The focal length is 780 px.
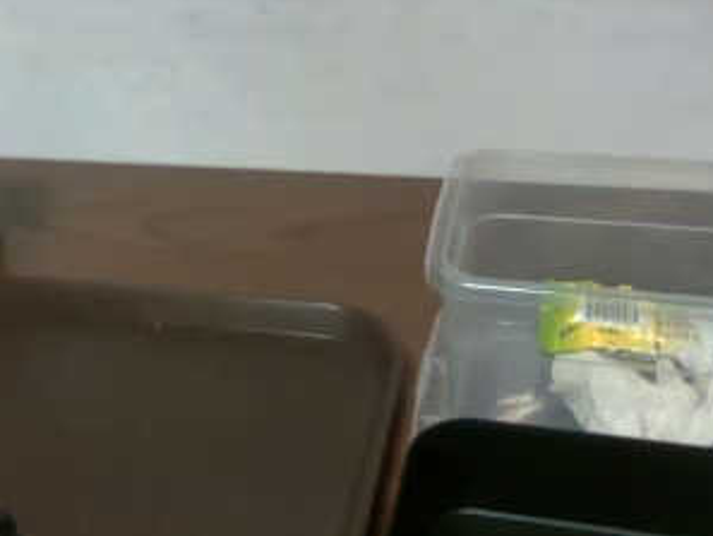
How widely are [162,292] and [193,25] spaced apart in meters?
0.245

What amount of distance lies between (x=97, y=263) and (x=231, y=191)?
0.430 feet

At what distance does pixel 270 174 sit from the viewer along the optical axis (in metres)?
0.634

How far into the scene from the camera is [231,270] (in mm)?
500

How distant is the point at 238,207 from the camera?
0.582 m

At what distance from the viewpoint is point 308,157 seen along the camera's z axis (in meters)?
0.632

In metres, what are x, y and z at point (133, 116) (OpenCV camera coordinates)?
(-0.178, -0.121, 0.638)

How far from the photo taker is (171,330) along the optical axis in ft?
1.439

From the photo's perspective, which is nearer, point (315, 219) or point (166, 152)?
point (315, 219)

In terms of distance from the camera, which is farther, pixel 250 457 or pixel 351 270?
pixel 351 270

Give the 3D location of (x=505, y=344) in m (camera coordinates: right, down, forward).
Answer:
(0.075, 0.039, 0.389)

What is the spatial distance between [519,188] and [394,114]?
0.810 feet

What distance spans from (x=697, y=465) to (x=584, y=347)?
0.286ft

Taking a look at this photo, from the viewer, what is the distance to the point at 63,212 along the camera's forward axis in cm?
57.9

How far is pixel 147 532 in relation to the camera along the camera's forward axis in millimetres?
312

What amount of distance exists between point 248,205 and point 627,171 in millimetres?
301

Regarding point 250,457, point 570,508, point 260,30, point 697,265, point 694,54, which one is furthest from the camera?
point 260,30

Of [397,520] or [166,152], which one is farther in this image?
[166,152]

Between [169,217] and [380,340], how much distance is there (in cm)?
22.4

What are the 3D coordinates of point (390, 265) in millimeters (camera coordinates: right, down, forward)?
(22, -1, 503)

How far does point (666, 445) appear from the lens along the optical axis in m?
0.288

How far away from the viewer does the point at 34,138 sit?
662 mm

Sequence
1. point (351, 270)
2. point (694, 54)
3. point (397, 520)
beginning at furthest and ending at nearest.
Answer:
point (694, 54) → point (351, 270) → point (397, 520)
